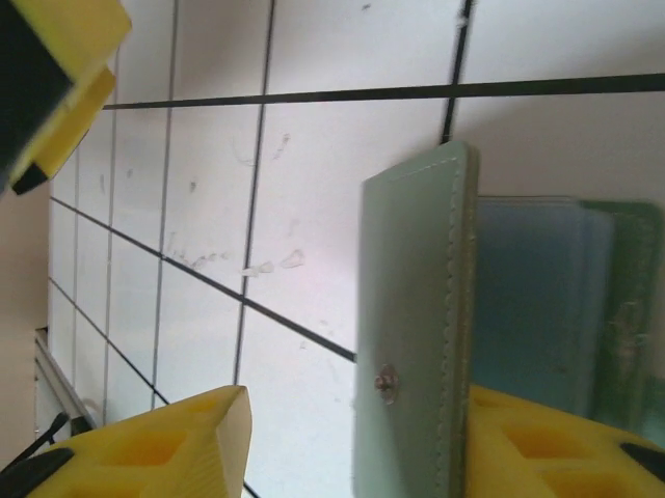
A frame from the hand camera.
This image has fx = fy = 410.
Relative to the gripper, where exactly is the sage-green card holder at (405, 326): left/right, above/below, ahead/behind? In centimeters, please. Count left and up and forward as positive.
-1.5, 1.3, 1.2

